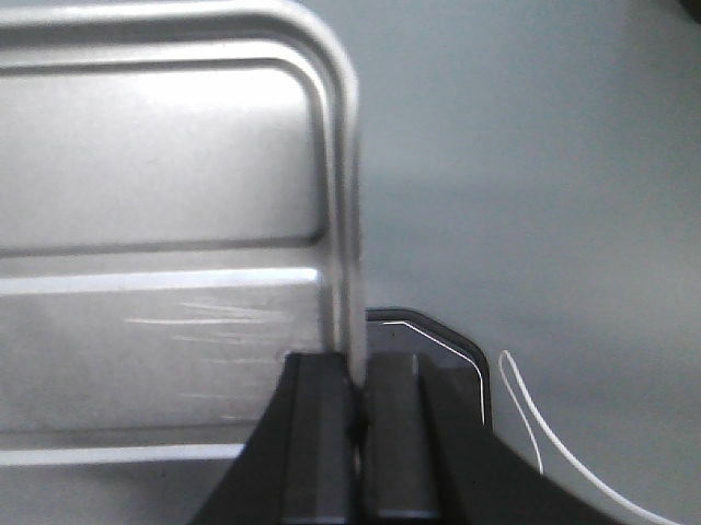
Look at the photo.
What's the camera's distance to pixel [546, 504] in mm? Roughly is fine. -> Roughly 66 millimetres from the viewpoint.
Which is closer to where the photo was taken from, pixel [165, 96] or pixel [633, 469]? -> It's pixel [165, 96].
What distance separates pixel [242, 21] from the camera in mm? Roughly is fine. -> Depth: 110 millimetres.
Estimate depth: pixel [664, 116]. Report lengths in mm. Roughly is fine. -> Pixel [664, 116] sits about 1088 millimetres away.
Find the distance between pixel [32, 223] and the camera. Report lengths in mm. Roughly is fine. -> The depth is 122 millimetres.
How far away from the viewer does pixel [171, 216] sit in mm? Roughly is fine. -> Roughly 118 millimetres from the viewpoint.
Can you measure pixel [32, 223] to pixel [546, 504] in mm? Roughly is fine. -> Estimated: 115 millimetres.
